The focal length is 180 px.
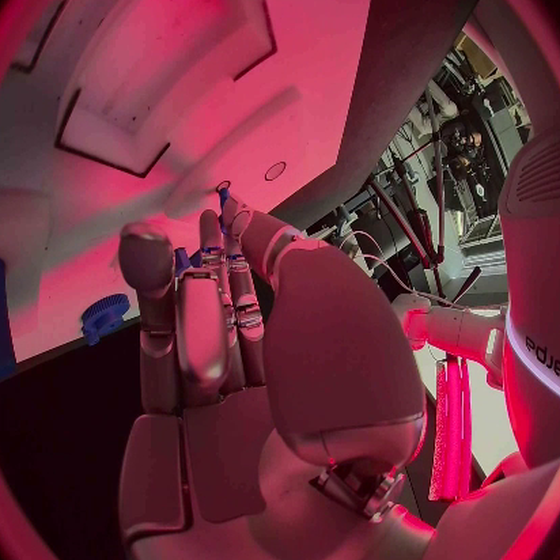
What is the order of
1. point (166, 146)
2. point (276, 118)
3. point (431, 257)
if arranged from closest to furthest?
point (166, 146) → point (276, 118) → point (431, 257)

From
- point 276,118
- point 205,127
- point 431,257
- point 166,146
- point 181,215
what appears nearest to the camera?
point 166,146

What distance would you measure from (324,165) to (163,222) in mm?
203

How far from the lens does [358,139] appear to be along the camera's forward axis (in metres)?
0.209

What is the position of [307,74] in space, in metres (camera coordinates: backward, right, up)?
(-0.081, 0.017, 0.098)

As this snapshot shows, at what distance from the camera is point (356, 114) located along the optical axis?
0.501 feet

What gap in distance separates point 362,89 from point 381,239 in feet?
4.799

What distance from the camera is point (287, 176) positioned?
7.40 inches

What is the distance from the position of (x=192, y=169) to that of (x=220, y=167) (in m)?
0.020

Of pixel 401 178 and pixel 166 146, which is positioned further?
pixel 401 178

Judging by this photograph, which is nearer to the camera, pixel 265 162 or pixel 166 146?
pixel 166 146

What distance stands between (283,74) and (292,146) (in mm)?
68

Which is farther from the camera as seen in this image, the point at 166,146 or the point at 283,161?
the point at 283,161

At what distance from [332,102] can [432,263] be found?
0.702 metres

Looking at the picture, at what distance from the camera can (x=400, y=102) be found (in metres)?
0.162

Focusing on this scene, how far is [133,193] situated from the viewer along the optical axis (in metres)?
0.083

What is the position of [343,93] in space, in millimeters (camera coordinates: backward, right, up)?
(-111, 51, 118)

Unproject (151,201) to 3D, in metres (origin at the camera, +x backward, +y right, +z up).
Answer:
(-0.099, -0.085, 0.041)

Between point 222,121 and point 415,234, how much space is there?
0.792 metres

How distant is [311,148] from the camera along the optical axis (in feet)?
0.550

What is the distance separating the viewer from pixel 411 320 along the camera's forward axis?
414 millimetres

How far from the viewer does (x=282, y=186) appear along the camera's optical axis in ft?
0.669

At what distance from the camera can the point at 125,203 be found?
0.083m
